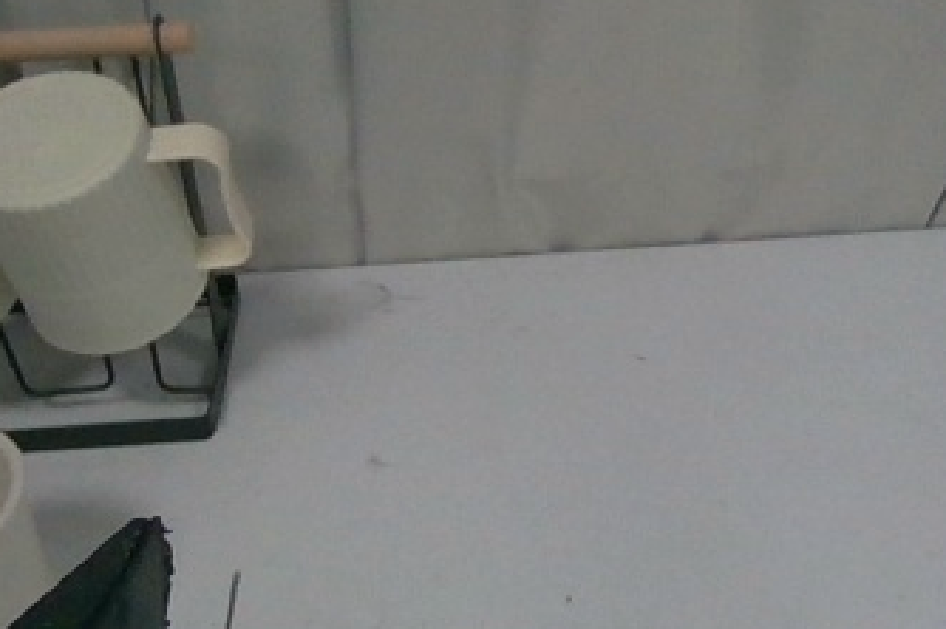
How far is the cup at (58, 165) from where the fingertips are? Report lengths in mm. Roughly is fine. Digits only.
370
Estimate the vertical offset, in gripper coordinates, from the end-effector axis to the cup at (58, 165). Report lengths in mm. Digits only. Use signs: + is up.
-108
